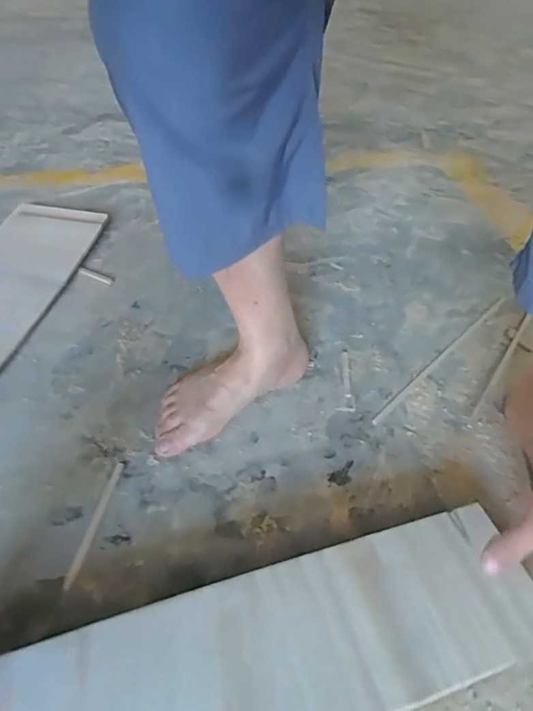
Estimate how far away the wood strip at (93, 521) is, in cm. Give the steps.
Endpoints: (121, 462), (65, 591)
True size ≈ 16.5 cm
Size in pixels = sqrt((121 - 65)^2 + (591 - 462)^2) = 141 px
Focal length ≈ 510 px
Distance = focal length * true size / size in pixels = 510 * 16.5 / 141 = 59.7 cm
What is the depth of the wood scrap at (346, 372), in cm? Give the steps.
Endpoints: (344, 350), (347, 394)
True size ≈ 6.7 cm
Size in pixels = sqrt((347 - 344)^2 + (394 - 350)^2) = 44 px
Distance = focal length * true size / size in pixels = 510 * 6.7 / 44 = 77.7 cm
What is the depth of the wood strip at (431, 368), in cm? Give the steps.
Endpoints: (372, 423), (504, 297)
True size ≈ 28.9 cm
Size in pixels = sqrt((504 - 372)^2 + (423 - 297)^2) = 182 px
Distance = focal length * true size / size in pixels = 510 * 28.9 / 182 = 81.0 cm
